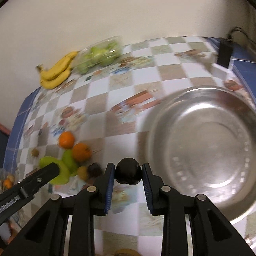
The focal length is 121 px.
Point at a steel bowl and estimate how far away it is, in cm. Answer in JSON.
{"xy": [158, 122], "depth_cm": 18.3}
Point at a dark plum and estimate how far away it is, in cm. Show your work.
Location: (128, 170)
Edge pixels: (127, 184), (130, 157)
Size in pixels = sqrt((130 - 127)^2 + (184 - 157)^2) = 27 px
Real size ≈ 2.7 cm
Depth = focal length * real size / size in pixels = 121 * 2.7 / 27 = 12.1 cm
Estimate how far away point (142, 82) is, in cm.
26.4
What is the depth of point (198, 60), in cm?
24.3
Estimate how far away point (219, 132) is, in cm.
16.8
